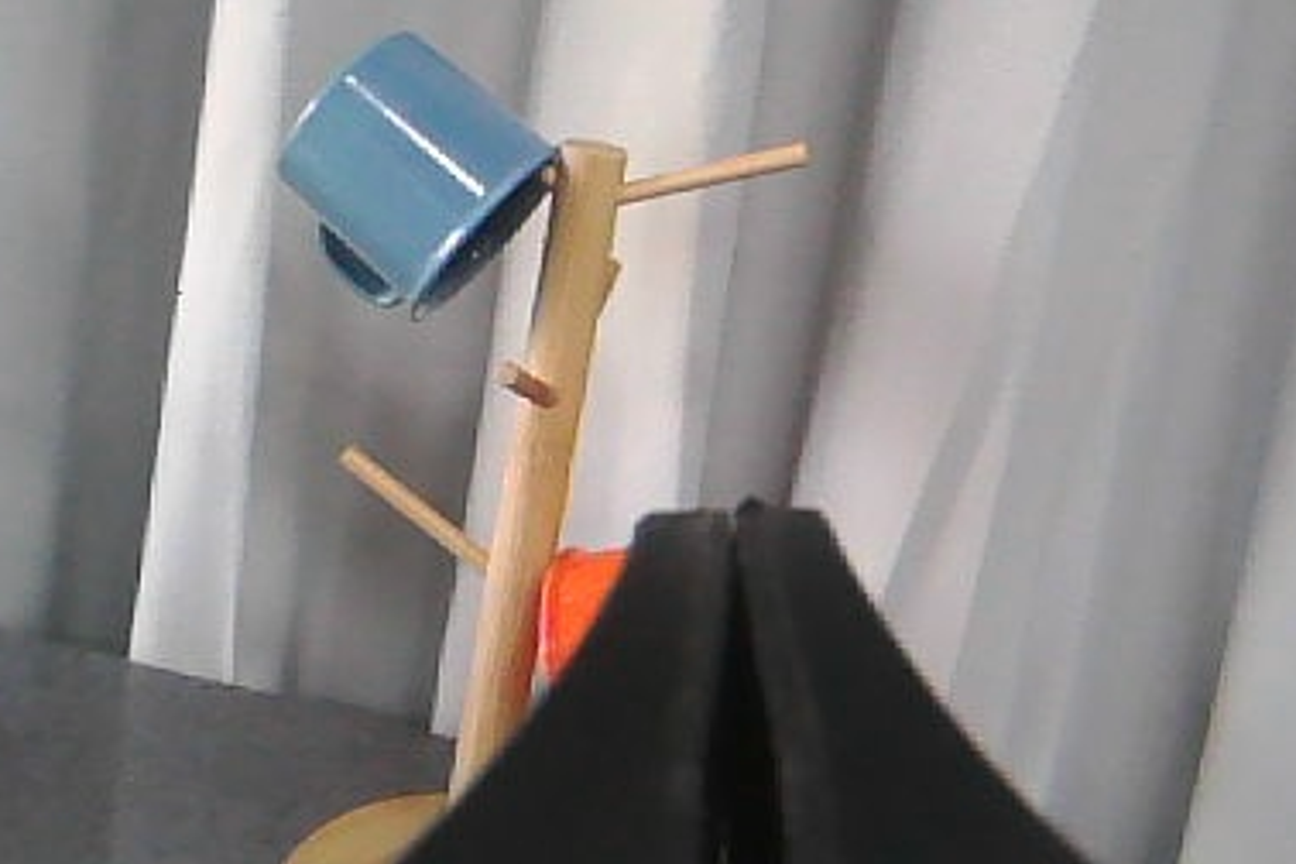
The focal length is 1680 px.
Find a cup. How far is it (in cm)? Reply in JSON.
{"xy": [413, 169], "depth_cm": 53.2}
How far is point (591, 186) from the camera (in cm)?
54.4
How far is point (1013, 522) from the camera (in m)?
0.659
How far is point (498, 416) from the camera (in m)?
0.694
